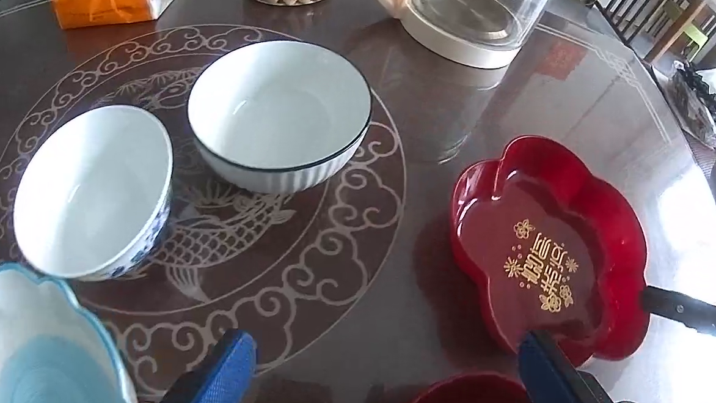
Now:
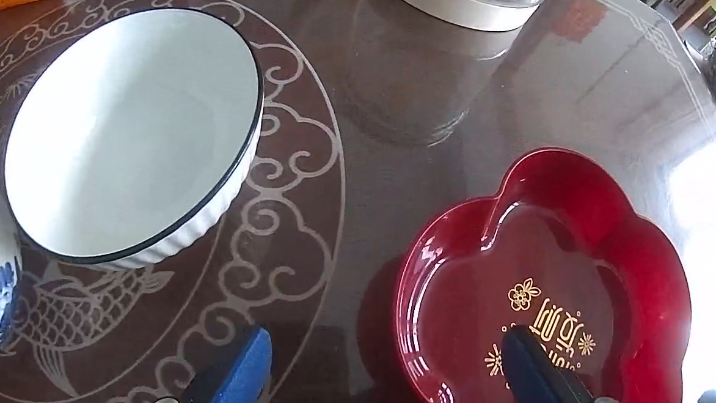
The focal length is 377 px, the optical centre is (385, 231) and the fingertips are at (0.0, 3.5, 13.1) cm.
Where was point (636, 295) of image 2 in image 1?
[602, 231]
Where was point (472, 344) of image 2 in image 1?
[494, 256]
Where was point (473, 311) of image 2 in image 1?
[492, 237]
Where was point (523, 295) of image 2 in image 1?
[523, 229]
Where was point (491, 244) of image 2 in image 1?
[500, 196]
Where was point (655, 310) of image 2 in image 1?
[617, 238]
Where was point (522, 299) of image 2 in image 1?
[523, 231]
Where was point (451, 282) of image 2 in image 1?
[477, 217]
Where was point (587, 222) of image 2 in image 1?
[562, 186]
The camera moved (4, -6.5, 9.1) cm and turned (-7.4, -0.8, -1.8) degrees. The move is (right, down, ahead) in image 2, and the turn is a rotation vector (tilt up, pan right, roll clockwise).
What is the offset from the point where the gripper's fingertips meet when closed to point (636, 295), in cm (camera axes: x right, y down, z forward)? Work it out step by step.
In image 1: (602, 231)
Lens distortion: too large to triangulate
Depth ≈ 18.6 cm
Right of the camera ≈ 15.0 cm
Down from the camera ≈ 3.8 cm
From the fingertips = (right, down, depth) − fingertips = (15.0, 3.8, 18.6) − (0.0, 3.5, 13.1) = (15.0, 0.3, 5.5) cm
Between the fingers? no
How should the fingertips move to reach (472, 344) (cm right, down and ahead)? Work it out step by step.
In image 1: (494, 256)
Lens distortion: small
With the camera's turn undone = (494, 256) rotated by (7.4, 0.8, 1.8) degrees = (500, 211)
Shift in y = 211 − 344 = -133 px
Pixels from centre = 211 − 231 = -20 px
Depth = (focal length × move down − pixels from centre × move ahead) / shift = (377 × (-6.5) − (-20) × 9.1) / (-133) = (-2450.5 − (-182)) / (-133) = -2268.5 / (-133) = 17.1 cm
Right of the camera ≈ 4.2 cm
Down from the camera ≈ 5.4 cm
From the fingertips = (right, down, depth) − fingertips = (4.2, 5.4, 17.1) − (0.0, 3.5, 13.1) = (4.2, 1.9, 4.0) cm
Between the fingers? no
